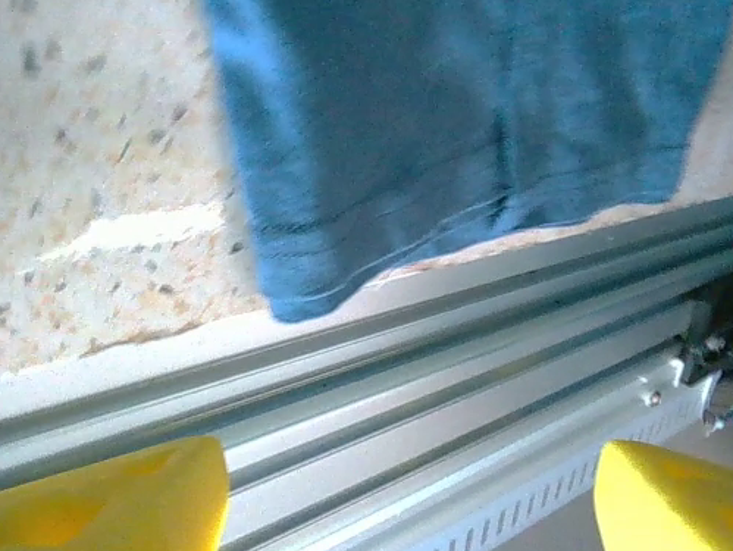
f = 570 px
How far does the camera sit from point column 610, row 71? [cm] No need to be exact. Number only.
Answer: 19
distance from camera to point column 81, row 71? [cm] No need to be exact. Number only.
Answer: 12
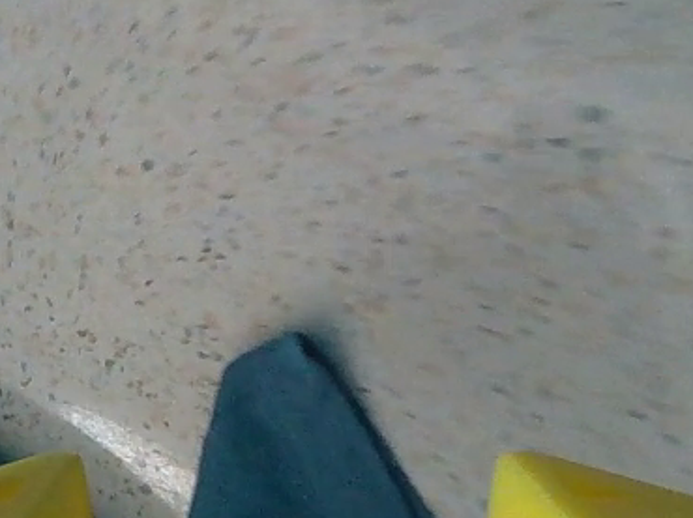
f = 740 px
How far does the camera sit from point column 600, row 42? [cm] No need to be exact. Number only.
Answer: 16
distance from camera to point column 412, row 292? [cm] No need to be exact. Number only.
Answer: 18
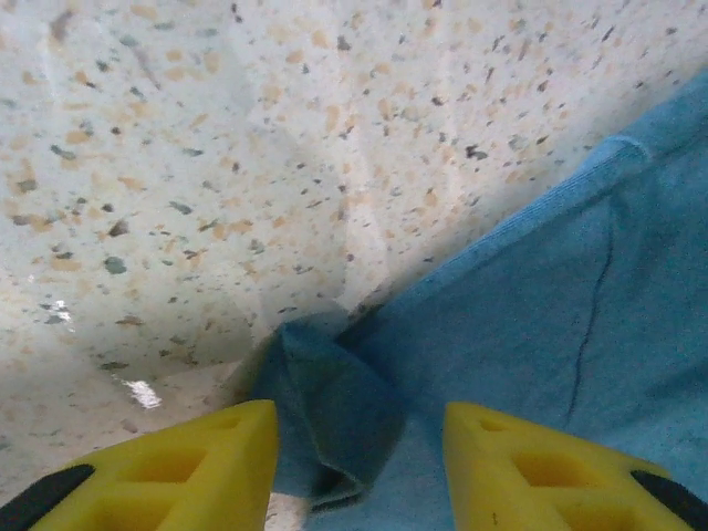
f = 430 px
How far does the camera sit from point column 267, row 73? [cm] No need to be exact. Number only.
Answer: 7
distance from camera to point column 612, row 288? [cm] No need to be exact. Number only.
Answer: 14
